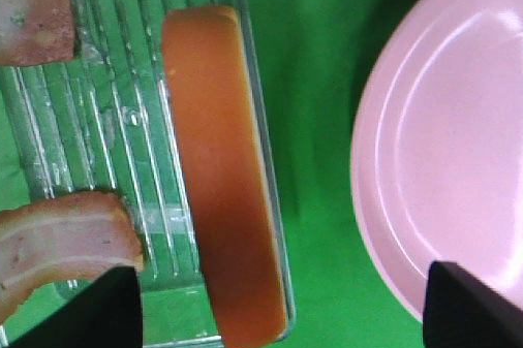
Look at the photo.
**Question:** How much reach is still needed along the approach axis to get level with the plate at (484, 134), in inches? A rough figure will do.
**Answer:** 5

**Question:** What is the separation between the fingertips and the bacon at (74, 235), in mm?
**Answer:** 174

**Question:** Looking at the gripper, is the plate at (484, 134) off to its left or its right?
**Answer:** right

